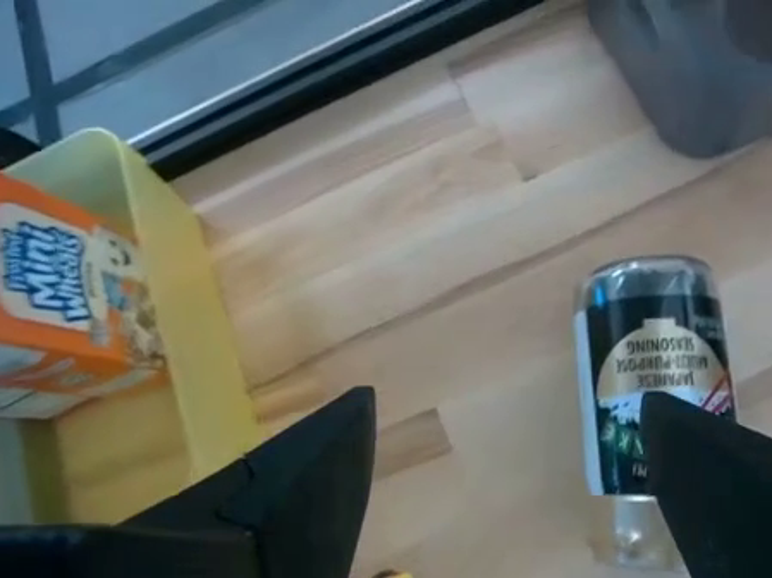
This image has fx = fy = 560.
**Does the orange box @ (7,295) lie left or right of the jaws?**
Left

**What distance along the pointing axis separates the jaws from the orange box @ (7,295)?**
3.8 inches

